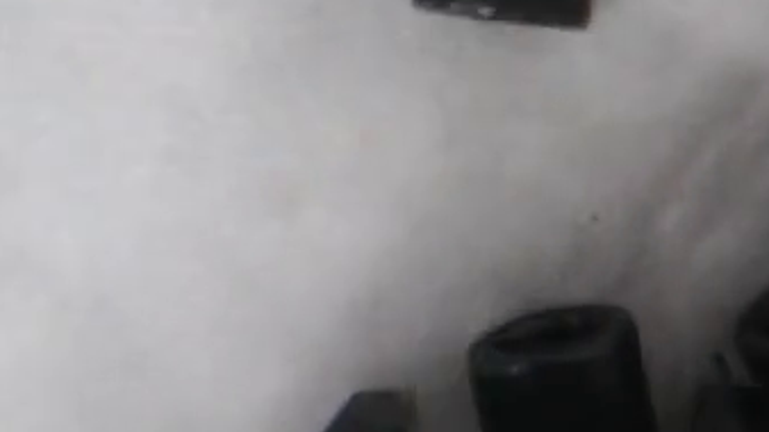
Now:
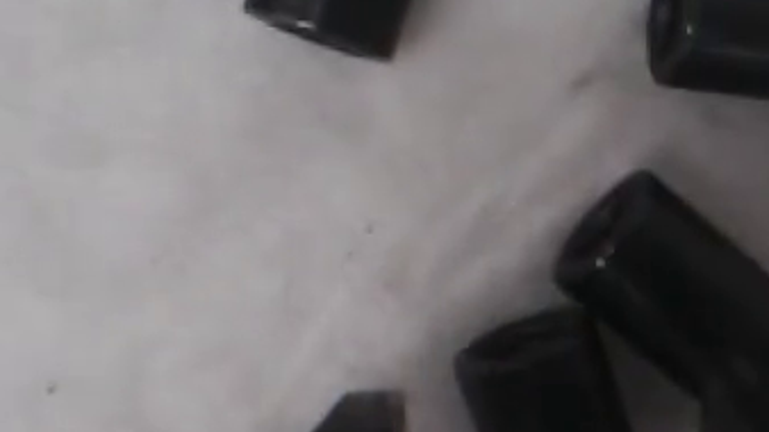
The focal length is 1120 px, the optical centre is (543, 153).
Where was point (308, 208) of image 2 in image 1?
[523, 207]
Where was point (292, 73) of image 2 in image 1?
[474, 61]
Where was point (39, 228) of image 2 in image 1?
[245, 291]
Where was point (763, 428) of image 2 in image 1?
on the gripper
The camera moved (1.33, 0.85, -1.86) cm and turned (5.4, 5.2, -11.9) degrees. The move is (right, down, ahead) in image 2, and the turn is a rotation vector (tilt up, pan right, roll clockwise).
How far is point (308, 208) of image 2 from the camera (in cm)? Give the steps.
Same point in image 1: (523, 207)
Lens distortion: small
With the camera's turn undone = (523, 207) rotated by (-5.4, -5.2, 11.9) degrees = (399, 298)
Parallax in x = 399 - 308 = 91 px
Pixels from centre = 399 - 543 = -144 px
Depth = (focal length * move right - pixels from centre * move ahead) / parallax = (1120 * 1.33 - (-144) * (-1.86)) / 91 = (1489.6 - 267.84) / 91 = 1221.76 / 91 = 13.4 cm
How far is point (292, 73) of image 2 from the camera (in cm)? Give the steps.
Same point in image 1: (474, 61)
Lens distortion: small
With the camera's turn undone = (474, 61) rotated by (-5.4, -5.2, 11.9) degrees = (382, 143)
Parallax in x = 382 - 292 = 90 px
Pixels from centre = 382 - 543 = -161 px
Depth = (focal length * move right - pixels from centre * move ahead) / parallax = (1120 * 1.33 - (-161) * (-1.86)) / 90 = (1489.6 - 299.46) / 90 = 1190.14 / 90 = 13.2 cm
